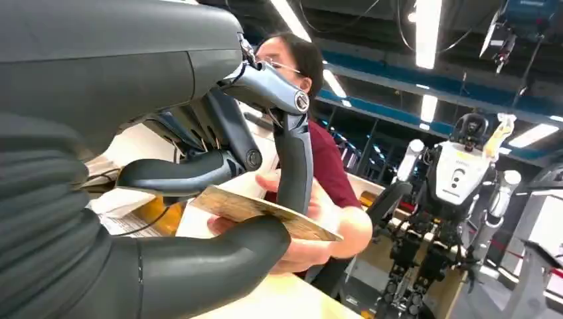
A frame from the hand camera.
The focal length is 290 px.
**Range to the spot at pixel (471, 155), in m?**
1.601 metres

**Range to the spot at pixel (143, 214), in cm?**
52.3 centimetres

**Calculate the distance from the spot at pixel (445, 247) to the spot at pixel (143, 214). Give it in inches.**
66.7 inches

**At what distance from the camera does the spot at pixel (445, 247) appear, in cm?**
165.3 centimetres

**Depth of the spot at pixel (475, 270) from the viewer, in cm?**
156.5 centimetres

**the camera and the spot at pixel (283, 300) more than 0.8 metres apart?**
no

